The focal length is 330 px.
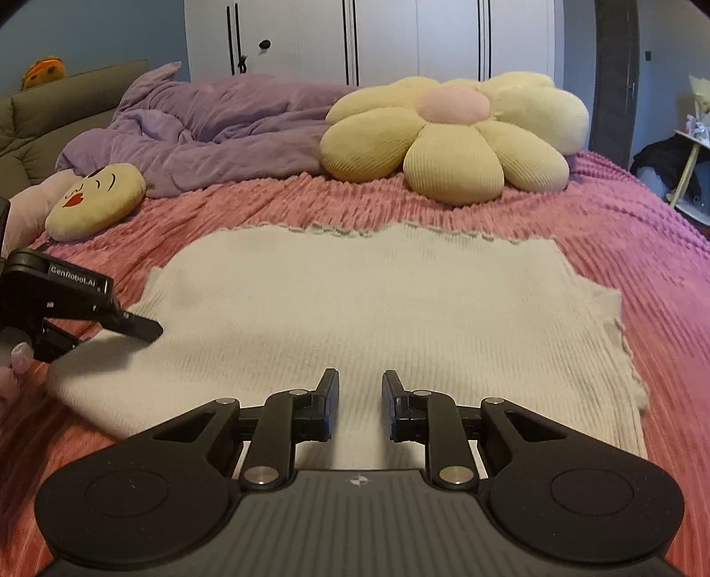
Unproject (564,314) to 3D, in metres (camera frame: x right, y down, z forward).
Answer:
(0.154, 0.012, 0.215)

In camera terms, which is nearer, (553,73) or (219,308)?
(219,308)

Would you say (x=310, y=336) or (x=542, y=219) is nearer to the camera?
(x=310, y=336)

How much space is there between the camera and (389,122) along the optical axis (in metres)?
0.511

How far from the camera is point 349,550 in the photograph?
3.9 centimetres

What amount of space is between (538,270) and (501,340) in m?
0.096

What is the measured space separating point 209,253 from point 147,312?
3.50 inches

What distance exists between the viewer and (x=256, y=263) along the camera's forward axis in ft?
0.937

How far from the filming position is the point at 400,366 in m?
0.187

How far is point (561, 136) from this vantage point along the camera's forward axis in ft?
1.536

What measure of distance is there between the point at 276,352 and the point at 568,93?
0.683 metres

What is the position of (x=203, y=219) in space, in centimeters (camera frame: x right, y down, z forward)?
(-23.6, -12.0, 45.2)

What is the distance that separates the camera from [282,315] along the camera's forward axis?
0.224 m

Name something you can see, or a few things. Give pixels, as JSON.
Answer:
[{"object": "pink ribbed bedspread", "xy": [643, 248]}]

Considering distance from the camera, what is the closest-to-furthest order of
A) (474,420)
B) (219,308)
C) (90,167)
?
1. (474,420)
2. (219,308)
3. (90,167)

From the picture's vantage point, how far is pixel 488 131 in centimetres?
49.3

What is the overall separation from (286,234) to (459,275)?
6.94 inches

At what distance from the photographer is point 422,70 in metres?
1.592
